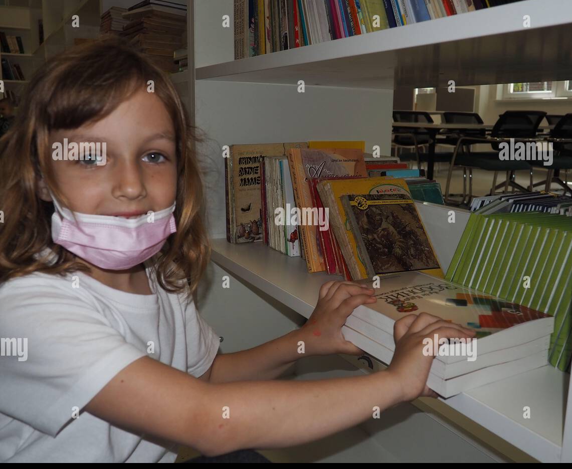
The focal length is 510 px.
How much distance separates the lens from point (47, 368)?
2.06 ft

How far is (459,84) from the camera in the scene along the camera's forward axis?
1280 mm

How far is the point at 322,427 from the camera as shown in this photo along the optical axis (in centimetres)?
62

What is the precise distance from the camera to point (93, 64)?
31.5 inches

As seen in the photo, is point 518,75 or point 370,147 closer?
point 518,75

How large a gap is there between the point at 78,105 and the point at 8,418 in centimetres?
47

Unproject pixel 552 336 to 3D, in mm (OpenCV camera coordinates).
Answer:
(370, 141, 698)

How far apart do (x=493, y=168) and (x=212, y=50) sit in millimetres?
3606

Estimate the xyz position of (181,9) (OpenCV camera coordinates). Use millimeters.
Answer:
(-362, -779, 1794)

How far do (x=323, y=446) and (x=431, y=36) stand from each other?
123 centimetres

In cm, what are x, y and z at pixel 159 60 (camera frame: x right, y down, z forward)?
(-40, -56, 166)

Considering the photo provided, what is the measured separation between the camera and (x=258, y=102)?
4.59ft

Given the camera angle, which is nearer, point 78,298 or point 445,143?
point 78,298

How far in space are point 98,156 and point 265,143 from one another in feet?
2.27

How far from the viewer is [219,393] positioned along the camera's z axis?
620 mm

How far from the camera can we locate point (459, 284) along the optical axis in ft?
2.92

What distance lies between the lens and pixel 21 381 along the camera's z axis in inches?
26.2

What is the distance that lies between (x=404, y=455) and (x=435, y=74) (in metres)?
1.03

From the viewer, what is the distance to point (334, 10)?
1.06 meters

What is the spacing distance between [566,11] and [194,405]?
57 cm

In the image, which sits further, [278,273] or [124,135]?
[278,273]
